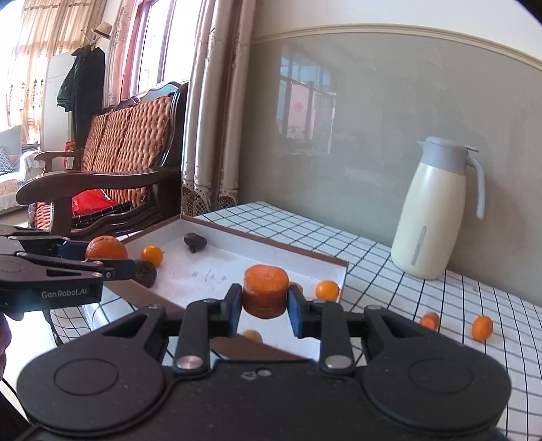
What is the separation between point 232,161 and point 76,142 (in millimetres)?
1946

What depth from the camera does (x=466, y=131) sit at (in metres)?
0.397

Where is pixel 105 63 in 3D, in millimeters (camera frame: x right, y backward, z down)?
(-1440, -1551, -1498)

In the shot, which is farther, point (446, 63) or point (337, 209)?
point (337, 209)

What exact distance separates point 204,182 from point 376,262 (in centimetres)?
55.7

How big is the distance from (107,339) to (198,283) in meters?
0.317

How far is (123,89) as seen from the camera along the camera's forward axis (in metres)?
1.558

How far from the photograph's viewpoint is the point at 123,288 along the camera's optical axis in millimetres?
294

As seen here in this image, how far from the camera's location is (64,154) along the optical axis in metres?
1.690

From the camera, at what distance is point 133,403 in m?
0.038

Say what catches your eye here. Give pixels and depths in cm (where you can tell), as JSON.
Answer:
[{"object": "cream thermos jug", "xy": [435, 210], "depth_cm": 38.9}, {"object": "carrot chunk", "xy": [266, 291], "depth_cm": 13.2}, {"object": "kumquat", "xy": [482, 327]}, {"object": "checked tablecloth", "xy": [389, 305]}]

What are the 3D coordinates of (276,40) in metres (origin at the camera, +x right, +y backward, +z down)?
(0.038, -0.644, -0.609)

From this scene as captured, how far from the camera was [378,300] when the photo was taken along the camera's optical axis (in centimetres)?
36.9

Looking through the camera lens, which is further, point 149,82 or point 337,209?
point 149,82

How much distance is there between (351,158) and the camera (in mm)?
606

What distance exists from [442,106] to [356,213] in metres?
0.360

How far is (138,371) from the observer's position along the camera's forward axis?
0.158ft

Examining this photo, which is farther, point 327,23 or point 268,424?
point 327,23
